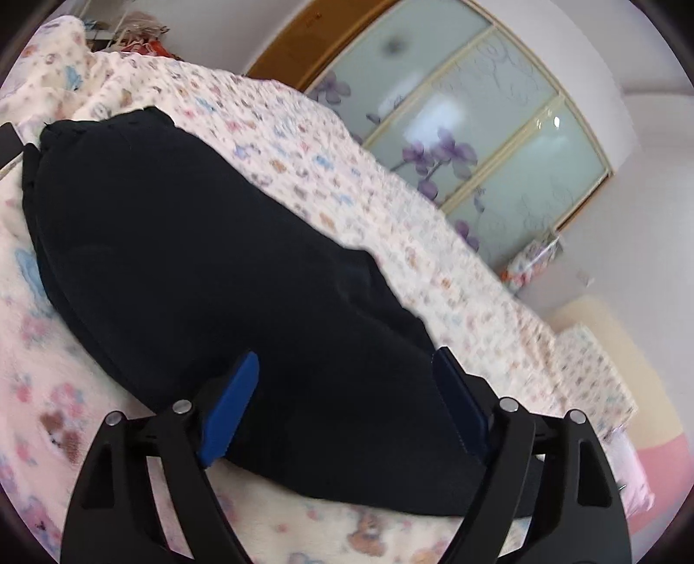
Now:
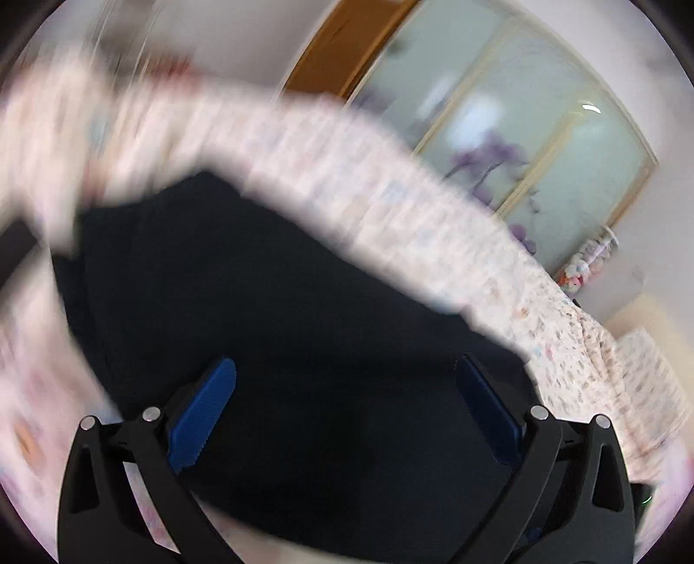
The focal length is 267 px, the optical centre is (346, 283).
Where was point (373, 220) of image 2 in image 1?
[289, 178]
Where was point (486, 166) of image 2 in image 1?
[433, 163]
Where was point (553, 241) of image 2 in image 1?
[497, 240]
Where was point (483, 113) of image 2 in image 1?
[439, 113]
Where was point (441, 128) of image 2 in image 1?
[393, 124]
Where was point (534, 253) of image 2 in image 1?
[476, 248]
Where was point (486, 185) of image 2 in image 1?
[431, 181]
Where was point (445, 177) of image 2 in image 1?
[388, 170]
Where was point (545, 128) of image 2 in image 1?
[499, 132]
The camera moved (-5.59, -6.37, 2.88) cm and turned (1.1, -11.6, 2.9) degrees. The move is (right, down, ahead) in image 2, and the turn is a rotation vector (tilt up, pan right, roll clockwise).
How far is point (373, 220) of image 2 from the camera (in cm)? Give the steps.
Same point in image 1: (289, 178)
Lens distortion: too large to triangulate
Depth by eye ~ 37.5 cm
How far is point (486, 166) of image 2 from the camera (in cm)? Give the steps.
Same point in image 1: (433, 163)
Lens distortion: too large to triangulate
Depth by eye ~ 173.0 cm
